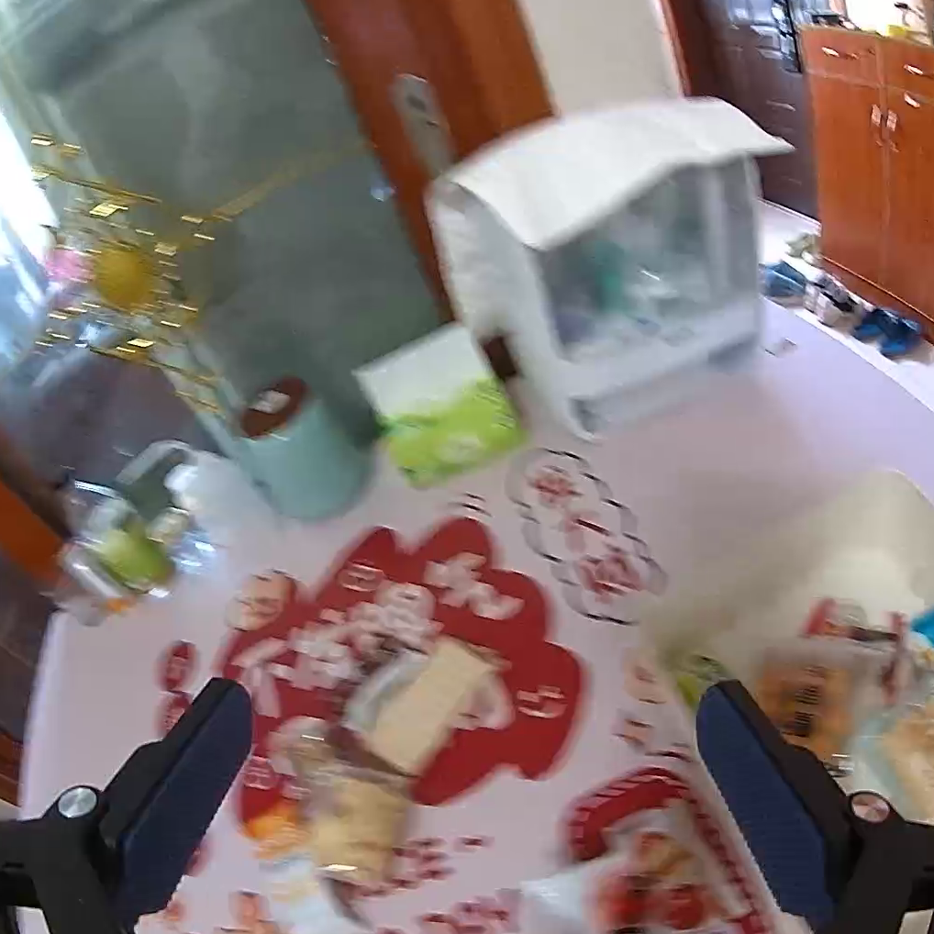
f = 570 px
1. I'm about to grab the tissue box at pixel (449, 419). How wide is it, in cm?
It measures about 12.7 cm.
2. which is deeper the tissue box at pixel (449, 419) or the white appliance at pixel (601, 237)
Probably the tissue box.
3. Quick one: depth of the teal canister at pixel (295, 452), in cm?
Maybe 54.9 cm.
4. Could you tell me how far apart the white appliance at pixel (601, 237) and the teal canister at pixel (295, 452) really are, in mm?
It comes to 355 mm.
